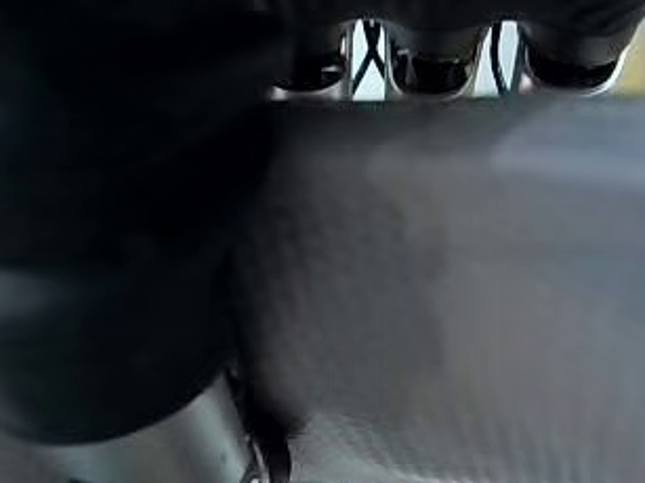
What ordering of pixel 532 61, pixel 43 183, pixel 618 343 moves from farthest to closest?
pixel 532 61 → pixel 618 343 → pixel 43 183

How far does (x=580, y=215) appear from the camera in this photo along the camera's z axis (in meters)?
0.069

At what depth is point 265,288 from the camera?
0.083 metres

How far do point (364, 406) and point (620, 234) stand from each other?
41 mm

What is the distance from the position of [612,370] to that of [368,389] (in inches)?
1.25

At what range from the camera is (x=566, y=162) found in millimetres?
68

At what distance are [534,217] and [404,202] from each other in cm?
1.5

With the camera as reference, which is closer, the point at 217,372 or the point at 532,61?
the point at 217,372

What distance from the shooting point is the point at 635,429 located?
79mm

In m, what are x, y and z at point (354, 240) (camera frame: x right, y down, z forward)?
(0.004, 0.000, 0.077)

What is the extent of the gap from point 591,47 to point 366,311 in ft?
0.159

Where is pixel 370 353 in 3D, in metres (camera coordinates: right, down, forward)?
(0.006, 0.015, 0.084)

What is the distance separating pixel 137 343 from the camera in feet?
0.217

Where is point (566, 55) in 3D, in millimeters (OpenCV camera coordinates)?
(36, -27, 93)

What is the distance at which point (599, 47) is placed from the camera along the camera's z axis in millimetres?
87

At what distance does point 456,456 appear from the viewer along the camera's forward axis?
0.290ft

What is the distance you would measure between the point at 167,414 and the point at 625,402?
5.6cm

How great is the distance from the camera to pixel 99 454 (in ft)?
0.240

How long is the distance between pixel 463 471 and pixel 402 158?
47mm

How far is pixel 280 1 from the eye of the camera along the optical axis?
0.209ft

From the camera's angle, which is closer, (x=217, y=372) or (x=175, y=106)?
(x=175, y=106)

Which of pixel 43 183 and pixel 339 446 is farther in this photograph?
pixel 339 446

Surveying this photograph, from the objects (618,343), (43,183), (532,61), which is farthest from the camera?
(532,61)
